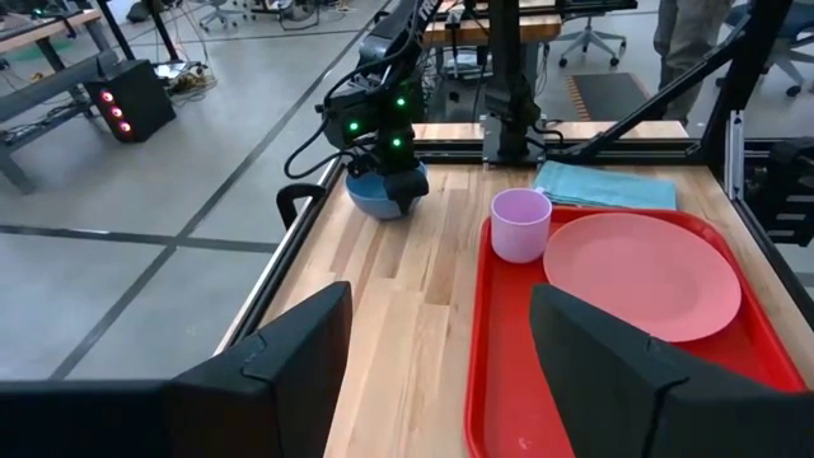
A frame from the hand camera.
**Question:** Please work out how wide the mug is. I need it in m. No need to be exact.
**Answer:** 0.08

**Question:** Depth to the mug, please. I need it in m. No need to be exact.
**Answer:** 0.64

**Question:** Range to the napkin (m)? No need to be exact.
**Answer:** 0.77

